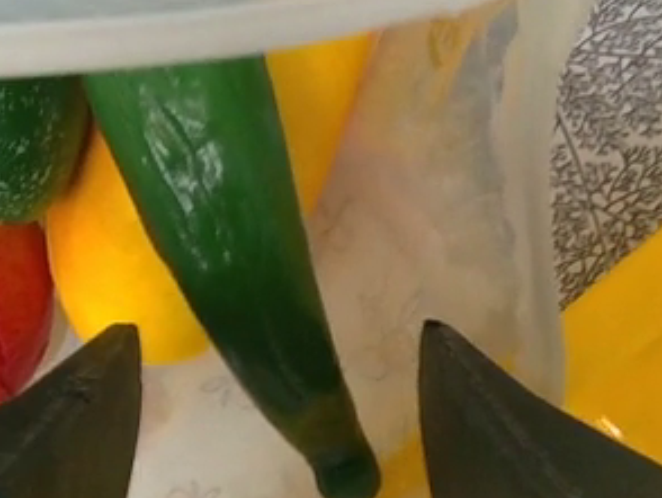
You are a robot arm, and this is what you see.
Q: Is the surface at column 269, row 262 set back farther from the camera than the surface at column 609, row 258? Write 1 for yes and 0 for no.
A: 0
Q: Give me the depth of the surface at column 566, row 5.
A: Roughly 19.6 cm
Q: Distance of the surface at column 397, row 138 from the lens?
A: Roughly 21.0 cm
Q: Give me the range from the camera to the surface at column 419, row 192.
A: Roughly 21.2 cm
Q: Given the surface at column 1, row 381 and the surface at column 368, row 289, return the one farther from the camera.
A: The surface at column 368, row 289
